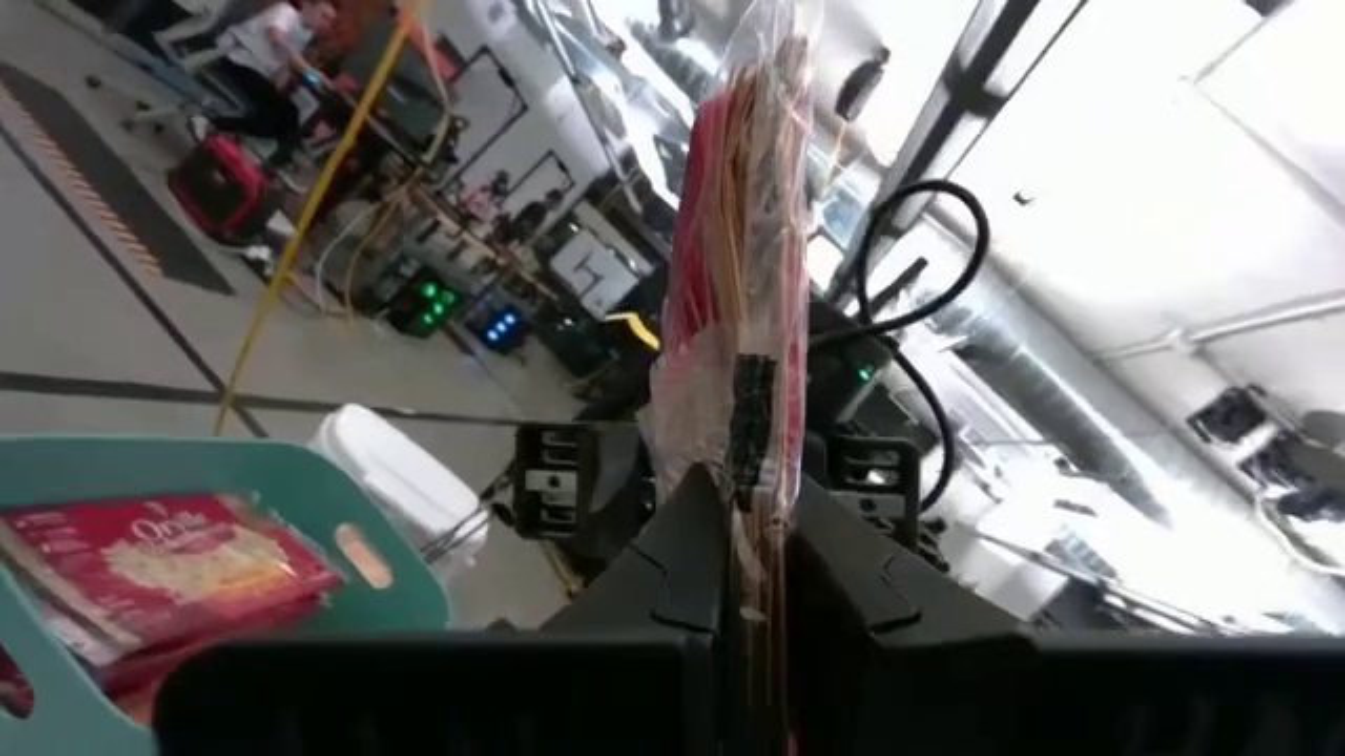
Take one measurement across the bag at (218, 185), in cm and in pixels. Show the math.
True size ≈ 51.8 cm
Opposite edges: (189, 153), (262, 232)
Size in pixels = √((262 - 189)² + (232 - 153)²) = 108 px
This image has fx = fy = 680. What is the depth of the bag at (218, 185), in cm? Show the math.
Depth = focal length × true size / size in pixels = 680 × 51.8 / 108 = 326.1 cm
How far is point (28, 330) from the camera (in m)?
1.89
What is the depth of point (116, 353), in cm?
209.8
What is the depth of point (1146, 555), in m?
4.13
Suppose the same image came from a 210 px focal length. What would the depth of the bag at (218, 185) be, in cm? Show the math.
Depth = focal length × true size / size in pixels = 210 × 51.8 / 108 = 100.7 cm
